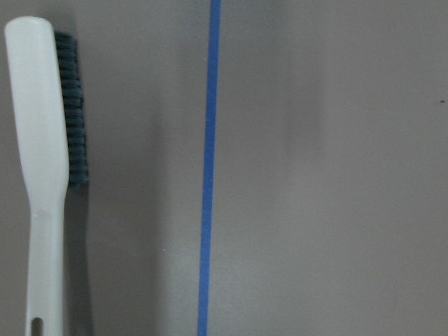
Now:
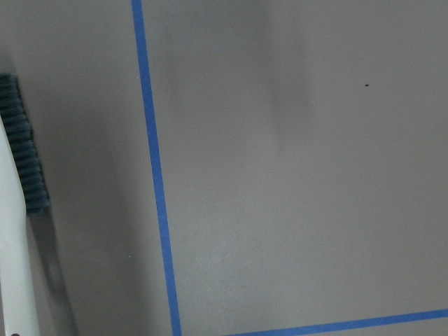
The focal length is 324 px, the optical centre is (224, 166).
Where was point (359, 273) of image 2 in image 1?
[407, 302]
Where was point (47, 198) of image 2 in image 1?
[86, 174]
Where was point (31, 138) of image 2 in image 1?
[80, 107]
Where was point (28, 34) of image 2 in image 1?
out of view
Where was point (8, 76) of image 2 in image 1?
[70, 37]
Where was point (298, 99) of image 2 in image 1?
[369, 106]
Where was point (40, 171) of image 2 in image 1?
[83, 144]
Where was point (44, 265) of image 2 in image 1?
[69, 247]
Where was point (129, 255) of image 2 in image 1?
[164, 249]
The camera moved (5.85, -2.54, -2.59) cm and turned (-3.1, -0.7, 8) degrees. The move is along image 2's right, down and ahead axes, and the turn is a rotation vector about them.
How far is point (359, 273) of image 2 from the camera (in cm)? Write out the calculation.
Match in image 1: (407, 302)
Lens distortion: small
Corrected for the turn = (407, 302) rotated by (3.1, 0.7, -8) degrees = (425, 256)
Shift in x = 425 - 359 = 66 px
Pixels from centre = 425 - 224 = 201 px
Depth = (focal length * move right - pixels from centre * move ahead) / shift = (324 * 5.85 - 201 * (-2.59)) / 66 = (1895.4 - (-520.59)) / 66 = 2415.99 / 66 = 36.6 cm
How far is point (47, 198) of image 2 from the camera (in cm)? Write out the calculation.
Match in image 1: (86, 174)
Lens distortion: small
Corrected for the turn = (86, 174) rotated by (3.1, 0.7, -8) degrees = (92, 175)
Shift in x = 92 - 47 = 45 px
Pixels from centre = 92 - 224 = -132 px
Depth = (focal length * move right - pixels from centre * move ahead) / shift = (324 * 5.85 - (-132) * (-2.59)) / 45 = (1895.4 - 341.88) / 45 = 1553.52 / 45 = 34.5 cm
